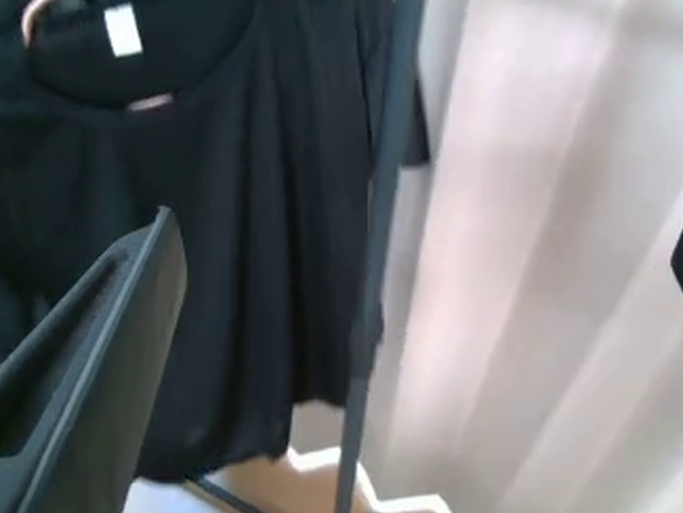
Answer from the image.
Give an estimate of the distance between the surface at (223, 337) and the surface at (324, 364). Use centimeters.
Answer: About 20.8 centimeters.
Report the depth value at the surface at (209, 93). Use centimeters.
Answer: The depth is 62.6 centimeters.
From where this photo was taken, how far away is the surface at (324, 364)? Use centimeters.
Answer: It's about 94.7 centimeters away.
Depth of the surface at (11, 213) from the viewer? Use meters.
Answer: I'd say 0.591 meters.
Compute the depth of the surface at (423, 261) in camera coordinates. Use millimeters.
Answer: Roughly 897 millimeters from the viewpoint.
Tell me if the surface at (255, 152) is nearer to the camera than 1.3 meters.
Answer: Yes.
